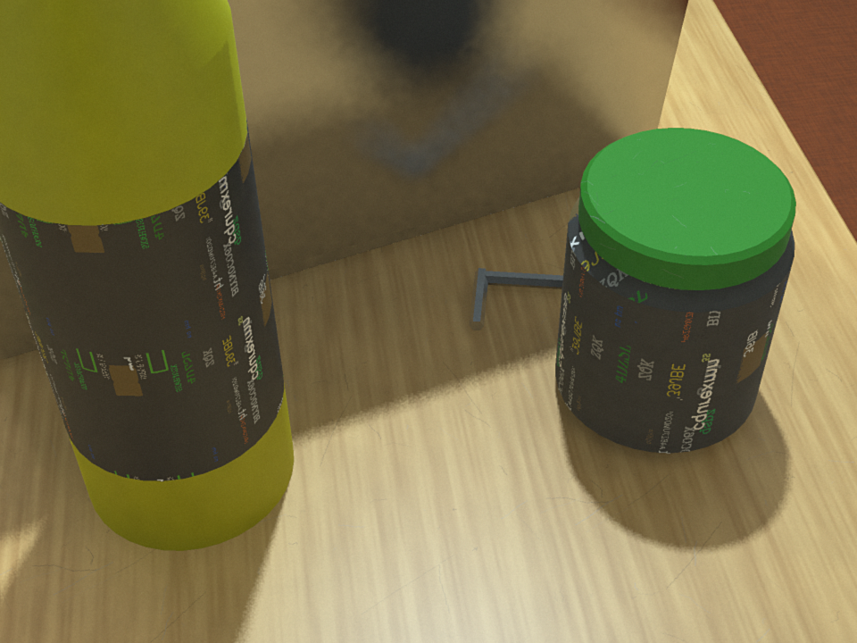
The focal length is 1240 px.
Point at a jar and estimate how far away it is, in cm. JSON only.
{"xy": [672, 288], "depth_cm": 39.9}
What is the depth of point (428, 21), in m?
0.454
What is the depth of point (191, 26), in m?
0.310
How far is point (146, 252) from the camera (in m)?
0.335
